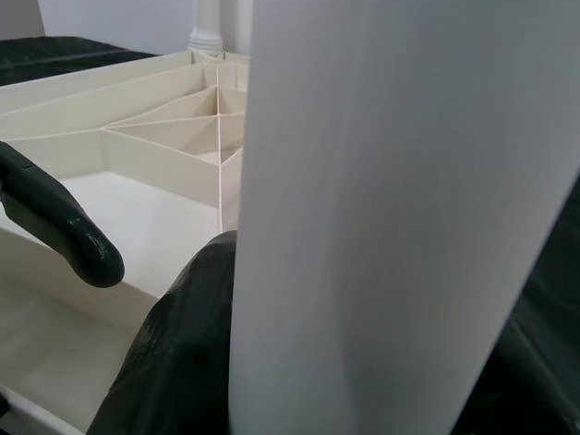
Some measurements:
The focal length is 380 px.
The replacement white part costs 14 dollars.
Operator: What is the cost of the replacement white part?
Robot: The replacement white part costs 14 dollars.
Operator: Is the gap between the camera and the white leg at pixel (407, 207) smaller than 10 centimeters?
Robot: yes
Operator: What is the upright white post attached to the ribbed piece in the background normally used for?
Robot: Supporting a piece of furniture
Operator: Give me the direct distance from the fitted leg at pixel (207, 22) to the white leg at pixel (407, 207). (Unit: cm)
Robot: 52.8 centimeters
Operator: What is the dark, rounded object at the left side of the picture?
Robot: A black gripper finger
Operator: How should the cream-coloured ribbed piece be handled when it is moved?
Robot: It should be held by its sturdy outer edge rather than by its thin internal ribs.
